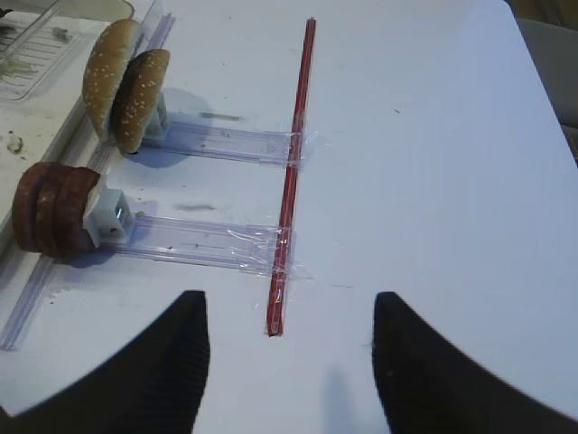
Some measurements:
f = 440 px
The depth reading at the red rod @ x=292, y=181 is 35.5 centimetres.
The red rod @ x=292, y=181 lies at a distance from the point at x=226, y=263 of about 8.9 centimetres.
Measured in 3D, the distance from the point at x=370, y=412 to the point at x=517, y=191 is 22.1 centimetres.
